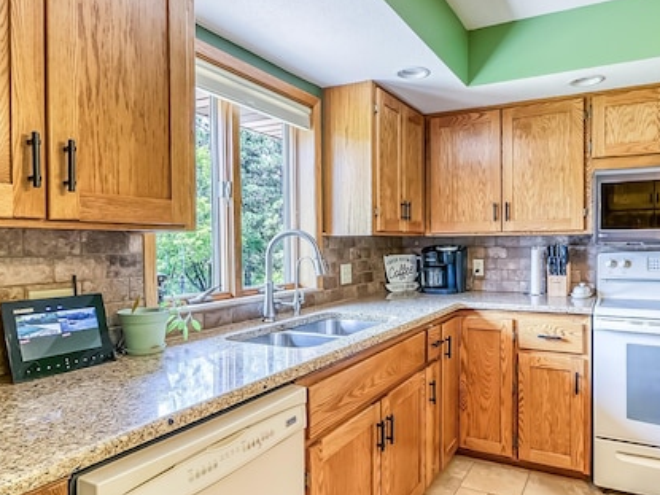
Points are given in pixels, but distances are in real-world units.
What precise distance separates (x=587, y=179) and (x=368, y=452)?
6.20 feet

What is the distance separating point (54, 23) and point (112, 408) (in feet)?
2.87

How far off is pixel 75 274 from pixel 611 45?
2337mm

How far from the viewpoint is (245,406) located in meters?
1.22

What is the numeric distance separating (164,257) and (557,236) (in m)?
2.25

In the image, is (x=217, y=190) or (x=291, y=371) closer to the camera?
(x=291, y=371)

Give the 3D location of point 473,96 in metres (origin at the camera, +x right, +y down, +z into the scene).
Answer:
(0.81, -0.84, 2.60)

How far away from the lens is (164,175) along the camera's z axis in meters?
1.43

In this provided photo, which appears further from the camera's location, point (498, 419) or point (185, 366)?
point (498, 419)

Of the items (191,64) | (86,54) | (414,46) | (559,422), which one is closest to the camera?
(86,54)

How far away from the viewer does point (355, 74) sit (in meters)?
2.35

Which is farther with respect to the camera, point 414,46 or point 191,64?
point 414,46

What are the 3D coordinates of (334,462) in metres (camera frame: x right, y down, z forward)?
(0.02, 0.69, 1.54)

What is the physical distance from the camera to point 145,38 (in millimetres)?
1379

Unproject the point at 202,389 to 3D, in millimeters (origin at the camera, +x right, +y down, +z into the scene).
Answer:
(-300, 341, 1187)

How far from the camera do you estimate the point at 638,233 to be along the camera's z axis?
7.67 feet

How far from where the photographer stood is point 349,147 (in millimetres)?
2514

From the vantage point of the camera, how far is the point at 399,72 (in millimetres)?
2299

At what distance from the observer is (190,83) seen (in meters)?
1.50

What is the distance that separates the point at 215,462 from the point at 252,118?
1625 mm

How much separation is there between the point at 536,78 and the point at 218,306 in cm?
186

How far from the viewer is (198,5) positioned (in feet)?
5.75

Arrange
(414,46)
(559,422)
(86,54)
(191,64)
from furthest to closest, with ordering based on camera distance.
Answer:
(559,422)
(414,46)
(191,64)
(86,54)
